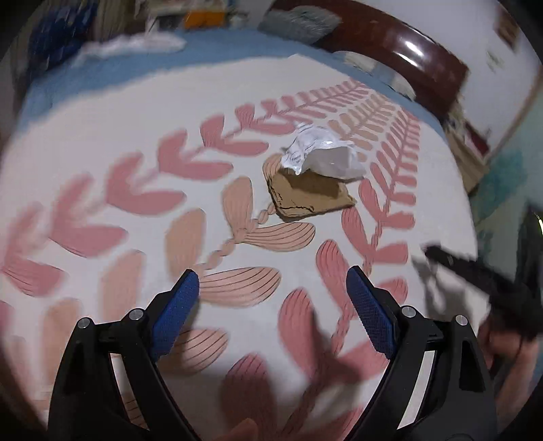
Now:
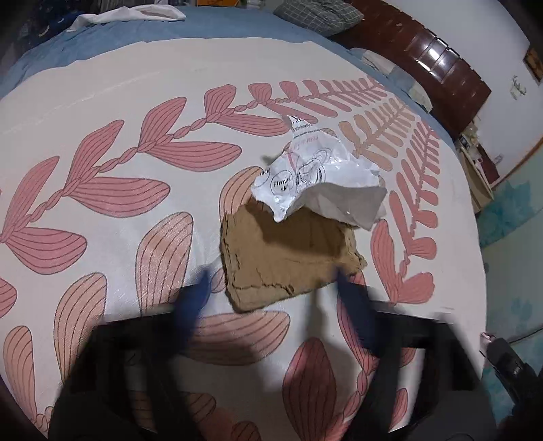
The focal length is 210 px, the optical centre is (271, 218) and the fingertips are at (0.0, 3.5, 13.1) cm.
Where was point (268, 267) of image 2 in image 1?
[297, 199]
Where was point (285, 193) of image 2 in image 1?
[300, 163]
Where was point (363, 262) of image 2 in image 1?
[354, 201]
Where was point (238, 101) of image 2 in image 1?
[257, 114]
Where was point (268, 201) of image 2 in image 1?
[291, 167]
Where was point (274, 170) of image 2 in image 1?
[291, 151]
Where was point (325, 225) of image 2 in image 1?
[326, 181]
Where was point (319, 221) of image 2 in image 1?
[321, 179]
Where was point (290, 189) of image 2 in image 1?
[302, 161]
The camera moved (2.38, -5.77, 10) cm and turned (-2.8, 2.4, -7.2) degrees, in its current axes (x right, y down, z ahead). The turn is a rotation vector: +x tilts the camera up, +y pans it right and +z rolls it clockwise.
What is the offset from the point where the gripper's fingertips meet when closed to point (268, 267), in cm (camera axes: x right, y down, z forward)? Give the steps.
Same point in image 1: (297, 199)
Lens distortion: small
With the camera's turn undone = (297, 199) rotated by (2.8, -2.4, 7.2) degrees = (291, 192)
Shift in y = 192 − 267 = -75 px
Pixels from centre = 192 − 218 = -26 px
Depth = (focal length × move down − pixels from centre × move ahead) ÷ shift = (210 × (-5.77) − (-26) × 10) ÷ (-75) = (-1211.7 − (-260)) ÷ (-75) = -951.7 ÷ (-75) = 12.7 cm
Right of the camera = (x − centre x) × depth ÷ focal length = (268 − 271) × 12.7 ÷ 210 = -0.2 cm
Down from the camera = (y − centre y) × depth ÷ focal length = (267 − 218) × 12.7 ÷ 210 = 3.0 cm
Offset = (right, down, depth) − fingertips = (-0.2, 3.0, 12.7) − (0.0, 3.5, 13.1) = (-0.2, -0.5, -0.4) cm
Between the fingers? yes
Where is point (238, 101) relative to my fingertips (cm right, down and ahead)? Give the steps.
Same point in image 1: (257, 114)
Lens distortion: too large to triangulate
Depth by eye ≈ 21.3 cm
Right of the camera ≈ -3.9 cm
Down from the camera ≈ -13.5 cm
Offset = (right, down, depth) − fingertips = (-3.9, -13.5, 21.3) − (0.0, 3.5, 13.1) = (-3.9, -17.0, 8.2) cm
Between the fingers? no
